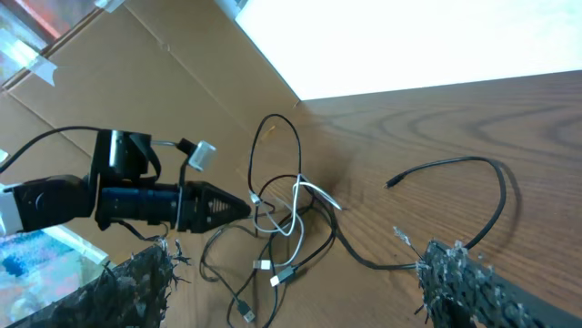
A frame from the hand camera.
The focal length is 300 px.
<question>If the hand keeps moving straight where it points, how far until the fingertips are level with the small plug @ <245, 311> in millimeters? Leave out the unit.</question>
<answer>243</answer>
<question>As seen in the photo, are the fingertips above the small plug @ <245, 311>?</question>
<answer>yes</answer>
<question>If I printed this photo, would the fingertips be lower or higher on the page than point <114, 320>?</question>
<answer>higher</answer>
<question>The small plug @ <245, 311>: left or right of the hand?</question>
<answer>left</answer>
